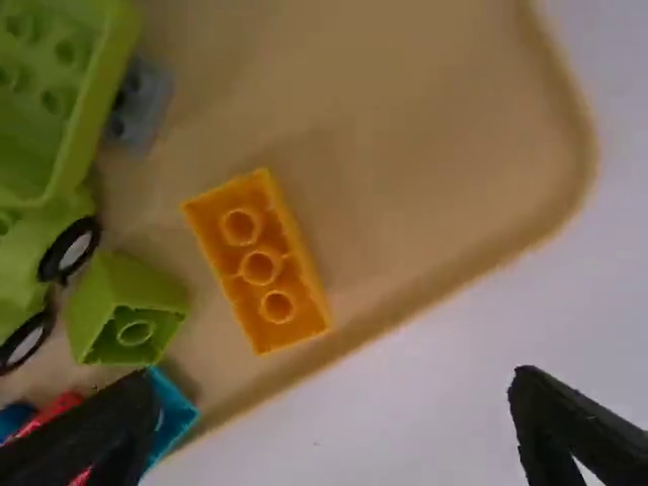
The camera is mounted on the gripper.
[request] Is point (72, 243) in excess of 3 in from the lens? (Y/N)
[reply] Y
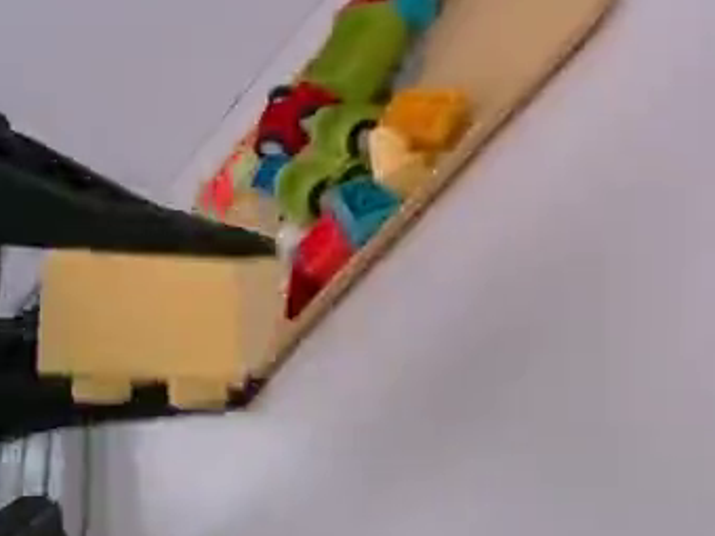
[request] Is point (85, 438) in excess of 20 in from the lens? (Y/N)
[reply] Y
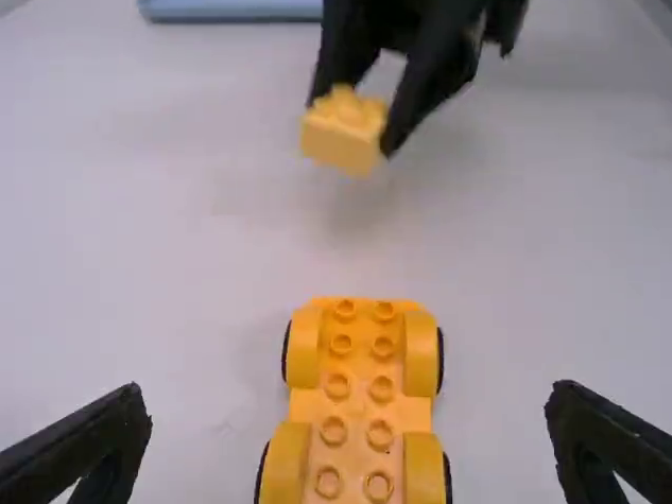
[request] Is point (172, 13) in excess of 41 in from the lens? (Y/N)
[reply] N
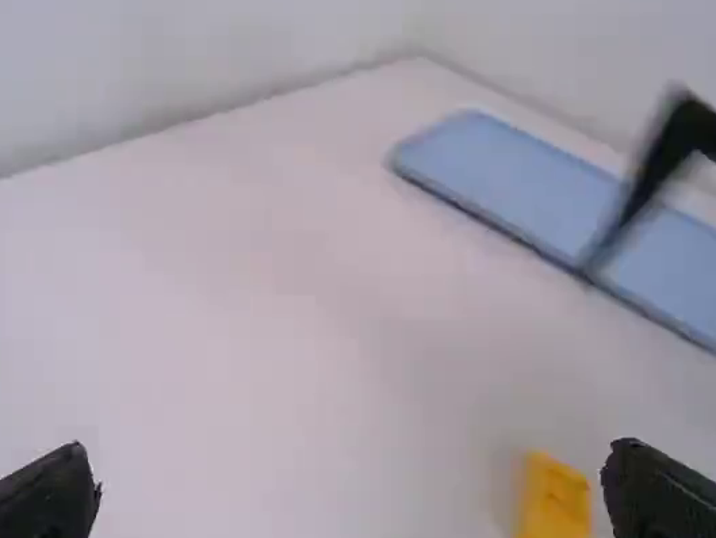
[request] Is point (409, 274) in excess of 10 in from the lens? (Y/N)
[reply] Y
